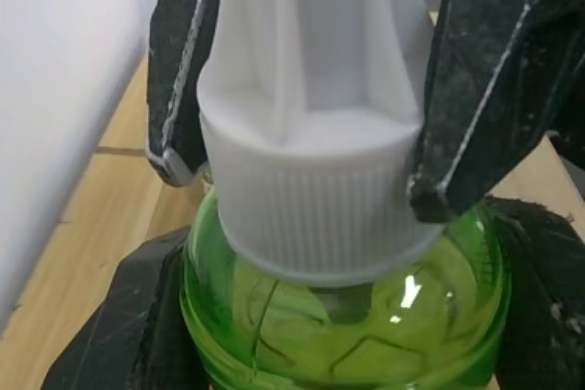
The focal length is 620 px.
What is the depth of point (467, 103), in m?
0.058
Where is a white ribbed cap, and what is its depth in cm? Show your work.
Location: (312, 75)
Endpoints: (209, 57), (429, 47)
Apparent size = √((429 - 209)² + (57 - 47)²) = 220 px
Real size ≈ 2.2 cm
Depth = focal length · real size / apparent size = 620 · 2.2 / 220 = 6.2 cm
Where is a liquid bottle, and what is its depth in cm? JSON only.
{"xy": [343, 320], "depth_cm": 6.8}
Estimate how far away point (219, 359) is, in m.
0.073
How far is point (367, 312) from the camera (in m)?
0.067
